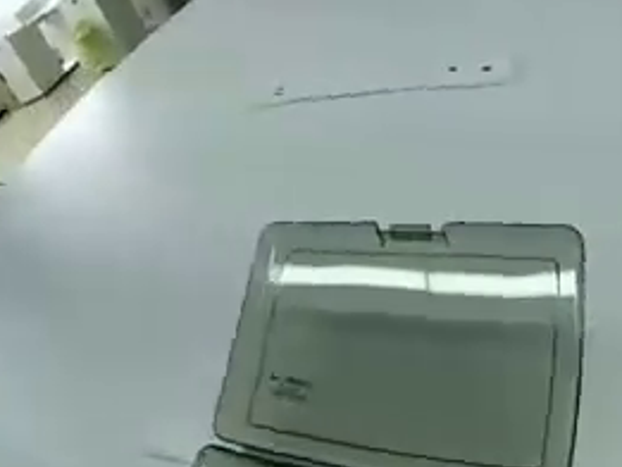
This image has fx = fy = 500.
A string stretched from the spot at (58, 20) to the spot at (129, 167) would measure 4.093 m.
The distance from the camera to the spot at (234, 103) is 0.591 m.
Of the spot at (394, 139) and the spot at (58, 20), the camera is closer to the spot at (394, 139).
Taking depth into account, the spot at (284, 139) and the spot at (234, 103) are 0.139 m apart.
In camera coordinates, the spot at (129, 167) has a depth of 0.569 m.
